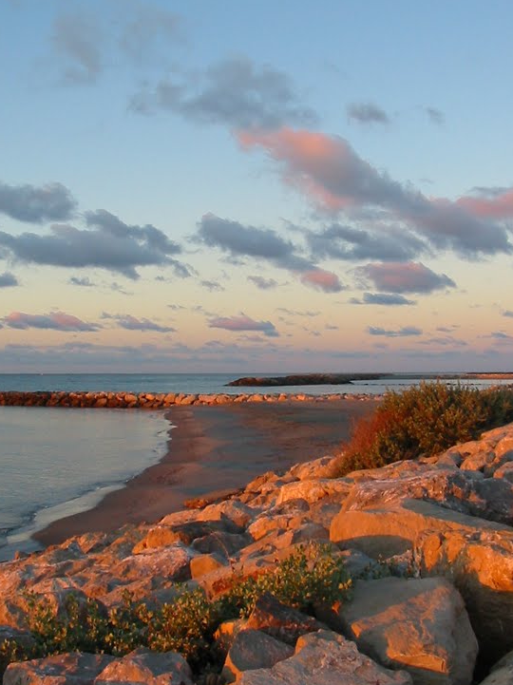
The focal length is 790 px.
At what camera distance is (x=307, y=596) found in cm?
528

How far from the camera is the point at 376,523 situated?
657 centimetres

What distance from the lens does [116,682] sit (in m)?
4.41

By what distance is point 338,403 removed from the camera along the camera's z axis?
47.0 m

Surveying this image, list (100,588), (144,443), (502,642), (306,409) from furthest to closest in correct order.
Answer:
(306,409) → (144,443) → (100,588) → (502,642)

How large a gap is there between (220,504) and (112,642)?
6.84 meters

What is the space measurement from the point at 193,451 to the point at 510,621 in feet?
69.5

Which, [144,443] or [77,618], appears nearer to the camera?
[77,618]

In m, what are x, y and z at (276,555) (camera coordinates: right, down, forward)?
(0.17, 1.82, 6.81)

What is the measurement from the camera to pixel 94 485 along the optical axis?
19.9m

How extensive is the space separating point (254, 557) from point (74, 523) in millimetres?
8792

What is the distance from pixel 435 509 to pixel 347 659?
2396 mm

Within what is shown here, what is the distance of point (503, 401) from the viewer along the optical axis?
15.6 meters

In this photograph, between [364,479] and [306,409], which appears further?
[306,409]

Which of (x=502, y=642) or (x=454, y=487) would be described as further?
(x=454, y=487)

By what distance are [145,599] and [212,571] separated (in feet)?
2.52

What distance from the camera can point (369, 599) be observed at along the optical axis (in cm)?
522

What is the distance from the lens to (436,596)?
16.4ft

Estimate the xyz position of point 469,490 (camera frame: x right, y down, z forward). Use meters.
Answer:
(2.07, 1.44, 7.75)

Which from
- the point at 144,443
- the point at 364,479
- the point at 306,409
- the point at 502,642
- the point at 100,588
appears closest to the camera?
the point at 502,642

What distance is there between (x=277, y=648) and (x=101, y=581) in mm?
3450

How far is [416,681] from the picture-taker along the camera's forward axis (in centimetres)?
447

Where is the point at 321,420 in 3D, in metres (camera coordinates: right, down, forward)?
(2.82, 3.39, 34.55)
